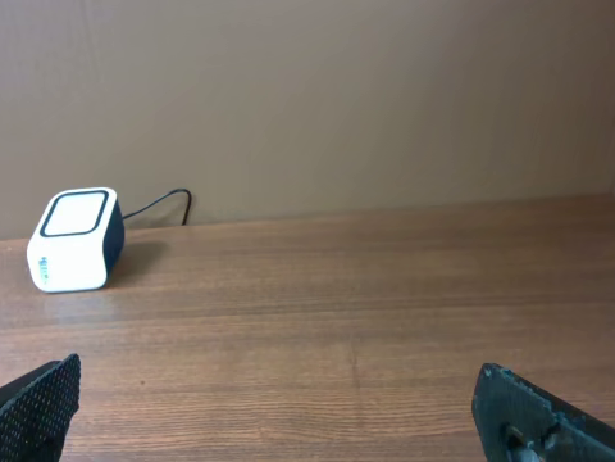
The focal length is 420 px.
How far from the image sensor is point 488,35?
0.551 m

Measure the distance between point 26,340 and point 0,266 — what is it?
21.0 centimetres

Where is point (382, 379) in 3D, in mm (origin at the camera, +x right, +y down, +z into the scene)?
(60, 119, 341)

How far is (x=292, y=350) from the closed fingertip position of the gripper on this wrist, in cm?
28.7

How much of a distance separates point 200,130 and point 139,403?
37.6 cm

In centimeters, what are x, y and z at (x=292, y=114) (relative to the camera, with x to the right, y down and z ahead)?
(-2.1, -16.0, 57.4)

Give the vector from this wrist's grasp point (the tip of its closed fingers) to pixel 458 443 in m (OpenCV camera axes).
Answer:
(0.109, 0.109, 0.193)

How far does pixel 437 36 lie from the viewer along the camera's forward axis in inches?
21.48

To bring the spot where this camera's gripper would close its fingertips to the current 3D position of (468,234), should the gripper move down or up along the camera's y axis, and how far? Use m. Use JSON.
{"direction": "up", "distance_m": 0.030}

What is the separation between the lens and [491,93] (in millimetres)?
583

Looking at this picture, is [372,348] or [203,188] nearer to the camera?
[372,348]

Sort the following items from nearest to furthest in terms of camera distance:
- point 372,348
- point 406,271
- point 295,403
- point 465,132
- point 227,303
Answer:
1. point 295,403
2. point 372,348
3. point 227,303
4. point 406,271
5. point 465,132

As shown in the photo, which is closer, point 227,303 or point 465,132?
point 227,303

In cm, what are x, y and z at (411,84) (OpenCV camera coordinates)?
(13.9, -19.7, 56.9)

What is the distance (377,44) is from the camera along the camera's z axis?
1.784 ft

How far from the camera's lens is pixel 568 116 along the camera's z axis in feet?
1.992

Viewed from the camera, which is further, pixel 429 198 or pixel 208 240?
pixel 429 198

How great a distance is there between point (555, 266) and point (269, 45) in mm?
431

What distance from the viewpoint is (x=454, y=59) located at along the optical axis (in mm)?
560

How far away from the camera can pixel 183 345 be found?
0.381 meters

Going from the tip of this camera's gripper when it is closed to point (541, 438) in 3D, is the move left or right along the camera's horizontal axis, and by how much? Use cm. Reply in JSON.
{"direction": "right", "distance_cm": 4.8}

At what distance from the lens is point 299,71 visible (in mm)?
549

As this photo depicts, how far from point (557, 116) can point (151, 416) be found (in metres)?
0.631

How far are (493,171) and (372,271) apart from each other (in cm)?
28.3

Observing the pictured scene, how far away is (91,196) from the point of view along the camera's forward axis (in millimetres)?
512

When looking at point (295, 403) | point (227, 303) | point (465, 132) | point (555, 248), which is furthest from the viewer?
point (465, 132)

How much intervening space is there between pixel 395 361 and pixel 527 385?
11.37 inches
